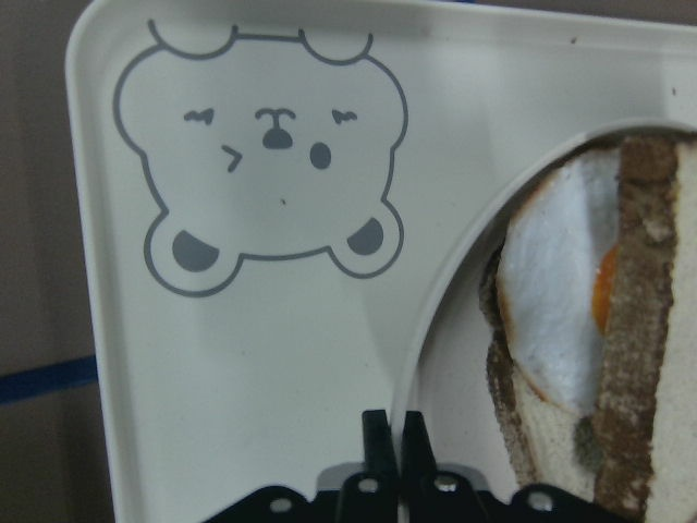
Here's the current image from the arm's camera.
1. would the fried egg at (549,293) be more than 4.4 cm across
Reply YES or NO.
NO.
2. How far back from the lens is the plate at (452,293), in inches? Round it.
7
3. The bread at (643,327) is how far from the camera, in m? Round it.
0.16
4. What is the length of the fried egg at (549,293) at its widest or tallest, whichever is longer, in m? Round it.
0.08
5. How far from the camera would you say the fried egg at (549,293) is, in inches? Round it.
7
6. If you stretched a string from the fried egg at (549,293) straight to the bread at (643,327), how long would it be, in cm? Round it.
3
